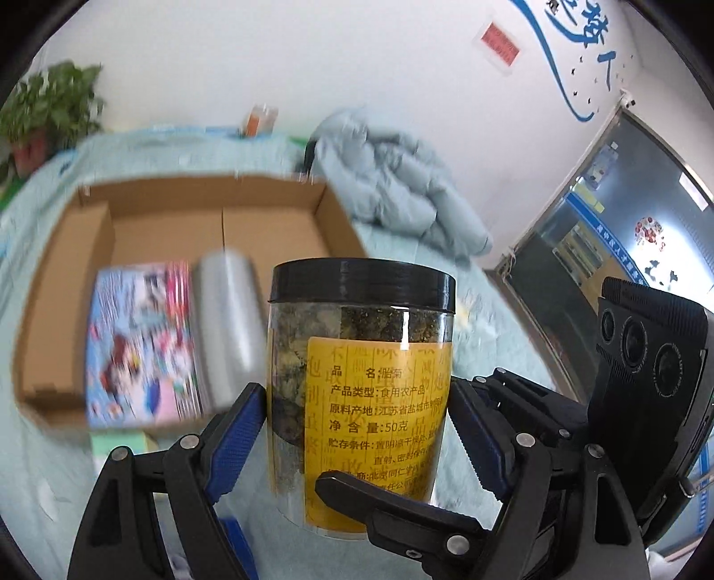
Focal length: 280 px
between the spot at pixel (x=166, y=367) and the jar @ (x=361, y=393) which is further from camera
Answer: the spot at pixel (x=166, y=367)
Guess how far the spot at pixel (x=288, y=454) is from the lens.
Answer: 10.0 cm
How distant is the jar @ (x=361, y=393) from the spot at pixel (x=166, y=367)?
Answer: 22.0 cm
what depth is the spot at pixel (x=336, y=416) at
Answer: 9.3 cm
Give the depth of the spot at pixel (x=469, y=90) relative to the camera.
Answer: 83.2 cm
